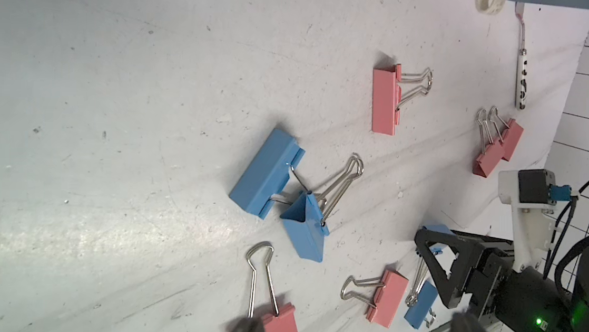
From the point of view of a person staring straight into this camera, is the pink clip @ <497, 147> toward their left or right? Answer: Left.
If the small blue clip @ <262, 182> were pushed straight toward the pink clip @ <497, 147>, which way would it move from the camera's view, left or right? Answer: Right.
